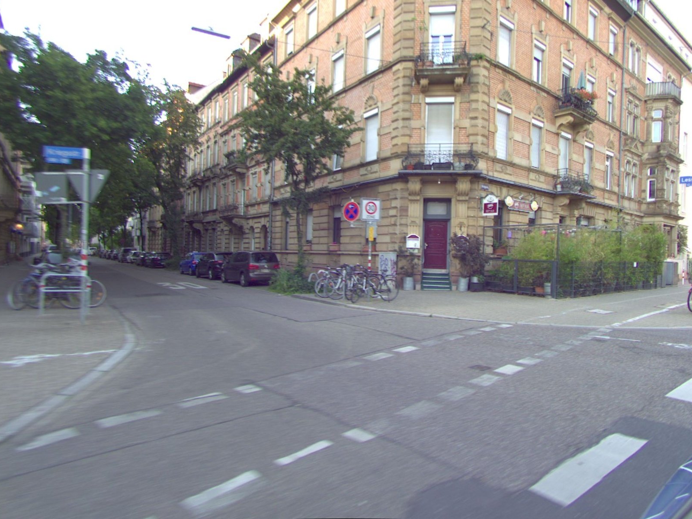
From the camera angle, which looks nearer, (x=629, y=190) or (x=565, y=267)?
(x=565, y=267)

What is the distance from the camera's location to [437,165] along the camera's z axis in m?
16.3

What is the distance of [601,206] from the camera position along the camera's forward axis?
78.1ft

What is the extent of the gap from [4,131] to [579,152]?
24.0 m

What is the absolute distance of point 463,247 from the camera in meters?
16.0

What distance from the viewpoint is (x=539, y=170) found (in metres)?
19.5

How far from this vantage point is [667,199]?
89.5ft

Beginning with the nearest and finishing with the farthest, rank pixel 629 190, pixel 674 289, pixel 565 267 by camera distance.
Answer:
pixel 565 267
pixel 674 289
pixel 629 190

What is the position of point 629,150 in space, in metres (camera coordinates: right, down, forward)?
(17.48, -6.46, 26.22)

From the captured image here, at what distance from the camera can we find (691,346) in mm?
7387

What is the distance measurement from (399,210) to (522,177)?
5.93m

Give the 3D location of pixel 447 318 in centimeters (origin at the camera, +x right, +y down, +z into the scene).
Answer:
(243, 135, 1024)

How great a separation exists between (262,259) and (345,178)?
5.64m

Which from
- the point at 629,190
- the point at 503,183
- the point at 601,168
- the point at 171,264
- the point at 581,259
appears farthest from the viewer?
the point at 171,264

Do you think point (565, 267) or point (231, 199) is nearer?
point (565, 267)

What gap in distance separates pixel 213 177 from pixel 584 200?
2886cm

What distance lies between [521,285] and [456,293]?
2.46 m

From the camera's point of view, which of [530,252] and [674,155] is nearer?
[530,252]

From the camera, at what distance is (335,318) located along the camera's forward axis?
10145mm

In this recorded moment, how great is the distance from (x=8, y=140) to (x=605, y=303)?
17377 mm

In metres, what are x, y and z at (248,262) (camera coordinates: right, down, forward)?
(-4.43, 0.14, 19.51)

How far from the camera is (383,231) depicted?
59.5 feet

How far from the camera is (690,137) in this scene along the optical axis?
33830mm
